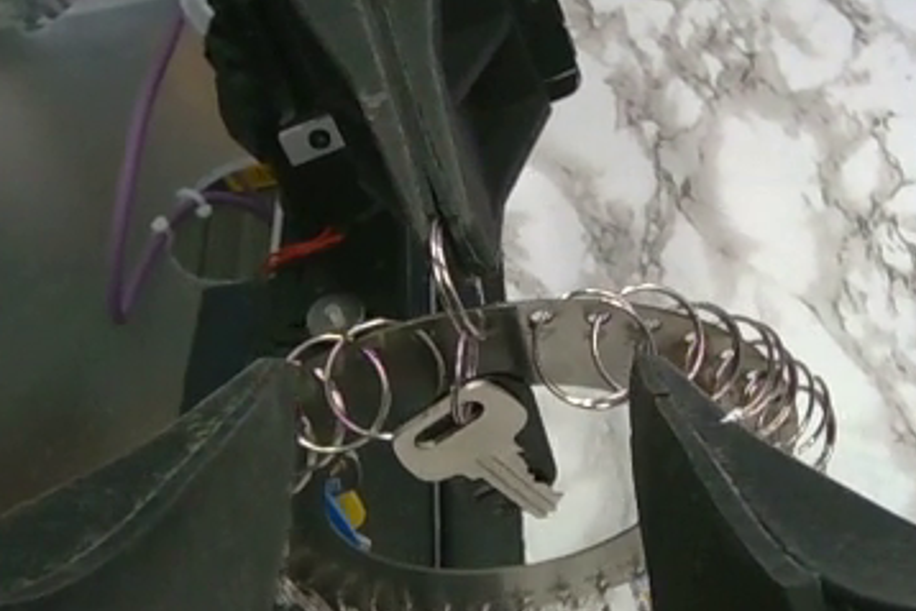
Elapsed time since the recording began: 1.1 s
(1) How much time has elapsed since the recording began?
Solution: 1.1 seconds have elapsed since the recording began.
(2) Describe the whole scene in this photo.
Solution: A silver key hangs from metal rings in front of a curved metal band that has many more rings attached along it. Dark gripper fingers reach in from the lower left and lower right, and a black mechanism holds a ring from above. The background shows a white and grey marbled surface on the right and a darker grey area with a purple cable on the left.
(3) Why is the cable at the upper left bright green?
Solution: The cable at the upper left is not green; it is purple.
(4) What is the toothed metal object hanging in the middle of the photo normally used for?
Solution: Opening a lock
